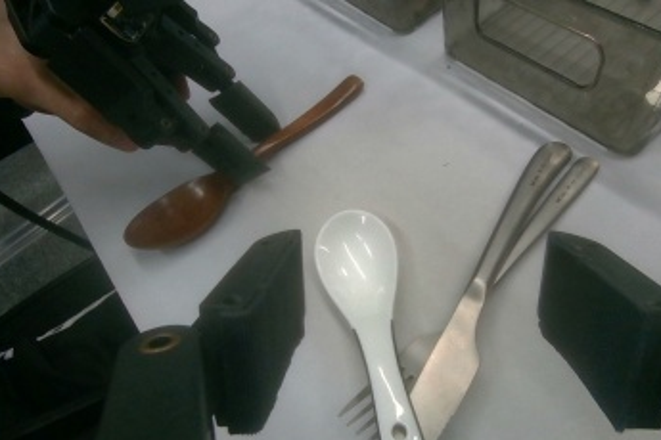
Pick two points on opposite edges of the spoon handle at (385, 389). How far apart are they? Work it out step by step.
Real span ≈ 1.3 cm
Edges: (372, 393), (403, 385)
Span in pixels = √((403 − 372)² + (393 − 385)²) = 32 px
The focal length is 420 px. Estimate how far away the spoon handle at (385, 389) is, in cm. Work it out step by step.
Distance from the camera = focal length × real span / span in pixels = 420 × 1.3 / 32 = 17.1 cm
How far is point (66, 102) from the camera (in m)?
0.20
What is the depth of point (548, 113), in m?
0.26
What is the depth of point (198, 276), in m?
0.24
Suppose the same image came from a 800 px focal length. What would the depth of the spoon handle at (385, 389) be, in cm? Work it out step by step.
Distance from the camera = focal length × real span / span in pixels = 800 × 1.3 / 32 = 32.5 cm
